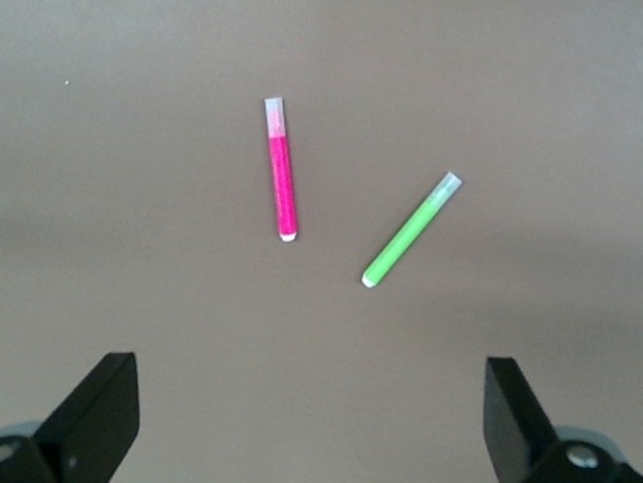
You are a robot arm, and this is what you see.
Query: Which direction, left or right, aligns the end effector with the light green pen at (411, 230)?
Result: Right
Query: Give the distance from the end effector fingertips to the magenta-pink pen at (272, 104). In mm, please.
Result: 397 millimetres
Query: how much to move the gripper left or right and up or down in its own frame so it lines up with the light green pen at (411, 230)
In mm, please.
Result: 65 millimetres right, 52 millimetres down
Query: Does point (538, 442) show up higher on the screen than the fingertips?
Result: No
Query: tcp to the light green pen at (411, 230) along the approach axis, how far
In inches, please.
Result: 15.0 inches
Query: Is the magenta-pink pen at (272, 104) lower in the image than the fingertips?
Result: No
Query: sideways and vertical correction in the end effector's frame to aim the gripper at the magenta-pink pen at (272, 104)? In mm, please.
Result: 62 millimetres left, 63 millimetres up
